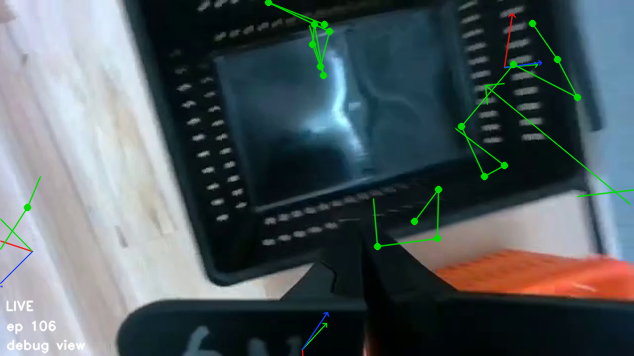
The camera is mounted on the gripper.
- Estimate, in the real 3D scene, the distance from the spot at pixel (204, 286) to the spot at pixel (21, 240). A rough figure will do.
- 127mm
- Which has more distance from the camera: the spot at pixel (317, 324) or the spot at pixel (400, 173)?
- The spot at pixel (400, 173)
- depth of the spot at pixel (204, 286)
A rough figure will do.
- 231mm
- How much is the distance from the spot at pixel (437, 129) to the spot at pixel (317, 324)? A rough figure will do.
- 206mm
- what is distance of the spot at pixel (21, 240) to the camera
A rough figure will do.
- 218mm
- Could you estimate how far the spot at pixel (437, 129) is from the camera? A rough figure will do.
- 218mm
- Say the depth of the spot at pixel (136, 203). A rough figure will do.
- 222mm
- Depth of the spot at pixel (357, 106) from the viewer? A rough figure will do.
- 217mm
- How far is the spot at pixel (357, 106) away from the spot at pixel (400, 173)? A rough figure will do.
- 53mm
